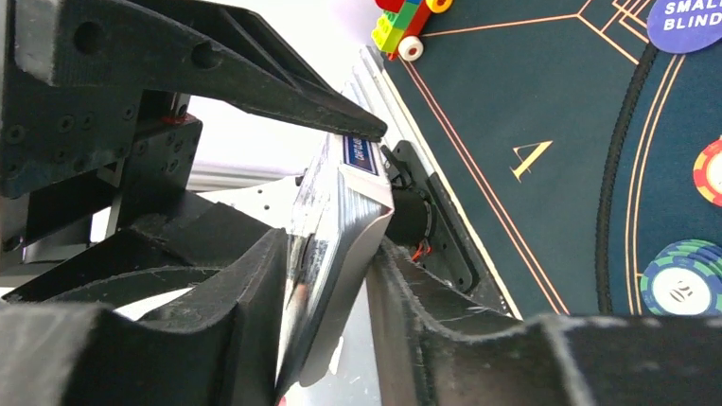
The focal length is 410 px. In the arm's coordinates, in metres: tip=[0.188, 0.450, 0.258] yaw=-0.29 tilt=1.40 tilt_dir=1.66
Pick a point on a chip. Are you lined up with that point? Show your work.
Chip: pixel (681, 283)
Where the gripper would land, going straight down: (667, 282)
Offset right in the picture ≈ 0.007 m
Offset up in the picture ≈ -0.001 m
Picture right, in the arm's axes = (cos(yaw), sin(yaw)) = (cos(-0.29), sin(-0.29)) = (0.958, -0.286)
Picture up, in the arm's axes = (-sin(yaw), cos(yaw)) = (0.286, 0.958)
Move = offset right · picture right + offset up · picture up = 0.007 · (0.958, -0.286) + (-0.001) · (0.286, 0.958) = (0.006, -0.003) m
New position = tip + move = (0.188, 0.450) + (0.006, -0.003) = (0.194, 0.447) m
Length of the move = √(0.006² + (-0.003)²) = 0.007 m
Lined up (within 0.02 m)? 0.007 < 0.02, so yes
